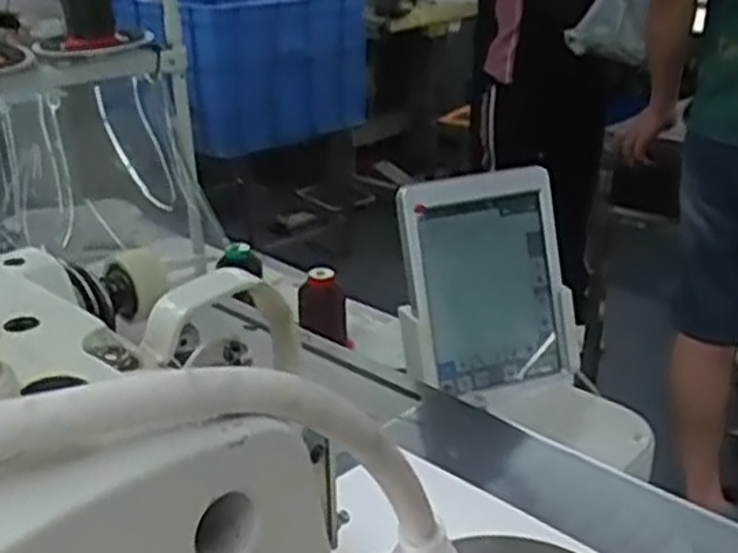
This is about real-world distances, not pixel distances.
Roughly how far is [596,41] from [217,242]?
45.02 inches

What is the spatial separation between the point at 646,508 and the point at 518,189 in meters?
0.315

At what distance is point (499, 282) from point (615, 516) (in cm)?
28.7

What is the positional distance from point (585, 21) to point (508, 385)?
120.5 centimetres

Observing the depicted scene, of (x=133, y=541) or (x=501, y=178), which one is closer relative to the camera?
(x=133, y=541)

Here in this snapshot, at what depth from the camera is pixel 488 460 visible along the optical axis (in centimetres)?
57.2

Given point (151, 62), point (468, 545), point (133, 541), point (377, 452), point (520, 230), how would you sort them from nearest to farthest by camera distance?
1. point (133, 541)
2. point (377, 452)
3. point (468, 545)
4. point (520, 230)
5. point (151, 62)

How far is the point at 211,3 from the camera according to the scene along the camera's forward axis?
2217mm

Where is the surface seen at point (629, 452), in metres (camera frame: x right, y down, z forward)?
(0.236, 0.160, 0.792)

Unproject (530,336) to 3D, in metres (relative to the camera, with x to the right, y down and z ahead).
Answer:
(0.147, 0.054, 0.796)

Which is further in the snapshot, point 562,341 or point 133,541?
point 562,341

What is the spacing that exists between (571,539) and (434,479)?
0.093 m

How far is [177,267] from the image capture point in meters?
1.086

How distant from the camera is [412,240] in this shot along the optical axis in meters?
0.734

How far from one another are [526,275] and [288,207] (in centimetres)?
214.8

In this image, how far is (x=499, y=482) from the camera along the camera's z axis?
21.68 inches

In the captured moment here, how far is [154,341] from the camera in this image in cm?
18.3

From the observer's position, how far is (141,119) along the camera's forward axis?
99.2 cm

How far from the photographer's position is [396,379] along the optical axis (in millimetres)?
686

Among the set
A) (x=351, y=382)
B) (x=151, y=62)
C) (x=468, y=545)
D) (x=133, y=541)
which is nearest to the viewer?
(x=133, y=541)

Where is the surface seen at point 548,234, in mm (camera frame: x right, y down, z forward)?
(159, -37, 776)

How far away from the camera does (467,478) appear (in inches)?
21.87

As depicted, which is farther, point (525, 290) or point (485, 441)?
point (525, 290)
